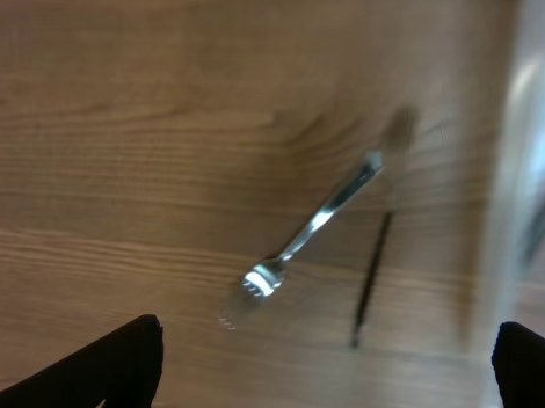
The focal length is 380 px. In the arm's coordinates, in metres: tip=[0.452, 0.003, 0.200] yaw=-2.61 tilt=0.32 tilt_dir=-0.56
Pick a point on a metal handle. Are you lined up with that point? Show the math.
Metal handle: at (369, 169)
Spot straight below the gripper: (370, 198)
Offset right in the picture ≈ -0.002 m
Offset up in the picture ≈ 0.023 m
Picture right, in the arm's axes = (cos(yaw), sin(yaw)) = (cos(-2.61), sin(-2.61)) = (-0.862, -0.507)
Picture up, in the arm's axes = (-sin(yaw), cos(yaw)) = (0.507, -0.862)
Move = offset right × picture right + offset up × picture up = -0.002 × (-0.862, -0.507) + 0.023 × (0.507, -0.862) = (0.013, -0.019) m
Goal = tip + move = (0.452, 0.003) + (0.013, -0.019) = (0.465, -0.016) m
Distance to move = √(0.013² + (-0.019)²) = 0.023 m
Lined up (within 0.02 m)? 0.023 ≥ 0.02, so no
